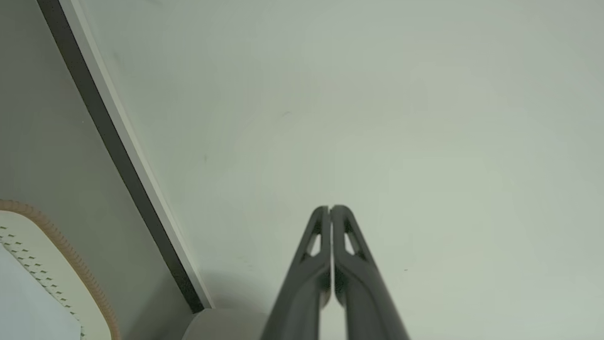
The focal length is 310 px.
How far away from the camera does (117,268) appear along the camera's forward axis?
0.638 m

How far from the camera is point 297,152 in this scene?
0.596 m

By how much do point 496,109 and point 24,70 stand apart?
76.7cm

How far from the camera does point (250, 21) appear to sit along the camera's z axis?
0.499 meters

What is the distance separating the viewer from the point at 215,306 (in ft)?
2.817

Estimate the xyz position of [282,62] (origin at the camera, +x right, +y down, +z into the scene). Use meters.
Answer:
(-0.031, -0.177, 0.522)

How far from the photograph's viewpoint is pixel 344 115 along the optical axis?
55.0 cm

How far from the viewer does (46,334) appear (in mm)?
394

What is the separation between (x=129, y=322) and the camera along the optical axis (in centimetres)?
65.0

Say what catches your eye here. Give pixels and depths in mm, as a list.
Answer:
- basket (82,291): 405 mm

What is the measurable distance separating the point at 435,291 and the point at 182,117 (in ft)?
2.289

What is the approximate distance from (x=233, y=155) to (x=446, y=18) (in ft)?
1.428

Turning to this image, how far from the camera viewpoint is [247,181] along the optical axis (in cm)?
64.3

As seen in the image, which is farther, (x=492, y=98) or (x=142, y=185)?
(x=142, y=185)

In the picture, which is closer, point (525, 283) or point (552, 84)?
point (552, 84)

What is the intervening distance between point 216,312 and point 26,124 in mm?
508

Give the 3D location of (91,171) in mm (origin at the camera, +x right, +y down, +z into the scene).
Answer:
(-399, 3, 603)

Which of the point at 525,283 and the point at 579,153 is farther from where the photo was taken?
the point at 525,283
